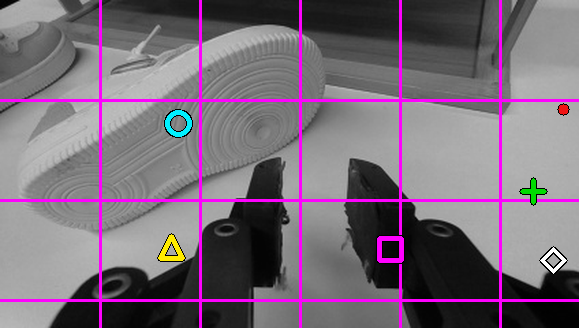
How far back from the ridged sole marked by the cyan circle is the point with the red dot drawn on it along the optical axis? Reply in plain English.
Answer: It's 1.6 inches farther away.
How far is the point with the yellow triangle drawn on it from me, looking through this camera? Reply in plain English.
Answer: Roughly 6.1 inches from the viewpoint.
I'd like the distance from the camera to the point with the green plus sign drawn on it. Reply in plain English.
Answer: Roughly 5.9 inches.
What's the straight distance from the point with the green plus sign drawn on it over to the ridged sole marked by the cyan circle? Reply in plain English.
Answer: About 7.1 inches.
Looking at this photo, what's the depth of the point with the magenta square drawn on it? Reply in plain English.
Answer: About 2.9 inches from the camera.
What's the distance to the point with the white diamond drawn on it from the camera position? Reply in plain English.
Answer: That's 5.0 inches.
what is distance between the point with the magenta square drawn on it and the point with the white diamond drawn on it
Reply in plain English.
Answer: Close to 4.2 inches.
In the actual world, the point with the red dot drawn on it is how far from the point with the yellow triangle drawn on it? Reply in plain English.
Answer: roughly 9.6 inches
